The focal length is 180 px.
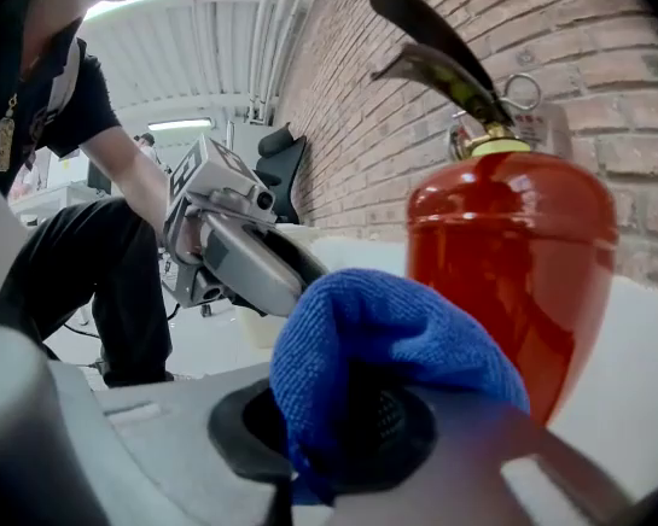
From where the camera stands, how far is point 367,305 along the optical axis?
0.249ft

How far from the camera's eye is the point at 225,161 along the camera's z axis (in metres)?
0.14

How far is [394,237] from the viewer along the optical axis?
472 mm

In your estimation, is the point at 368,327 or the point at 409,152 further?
the point at 409,152

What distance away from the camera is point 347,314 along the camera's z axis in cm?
7.0

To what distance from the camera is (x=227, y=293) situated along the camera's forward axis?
16.7cm

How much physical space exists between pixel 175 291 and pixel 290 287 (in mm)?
139

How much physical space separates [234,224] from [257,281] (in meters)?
0.05

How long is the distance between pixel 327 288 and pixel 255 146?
202.1 centimetres

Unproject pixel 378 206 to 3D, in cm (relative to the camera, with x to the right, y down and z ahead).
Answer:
(14.8, -16.8, 52.2)

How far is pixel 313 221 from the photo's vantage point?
3.671 ft

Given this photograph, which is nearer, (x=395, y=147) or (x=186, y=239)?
(x=186, y=239)

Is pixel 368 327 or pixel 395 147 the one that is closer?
pixel 368 327

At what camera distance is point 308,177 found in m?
1.14

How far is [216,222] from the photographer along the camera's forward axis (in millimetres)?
112

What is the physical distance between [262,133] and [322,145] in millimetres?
1173

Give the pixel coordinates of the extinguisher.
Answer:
(519, 258)

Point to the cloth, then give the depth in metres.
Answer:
(389,345), 0.075 metres

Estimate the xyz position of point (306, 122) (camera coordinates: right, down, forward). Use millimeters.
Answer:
(-163, -1008, 1112)
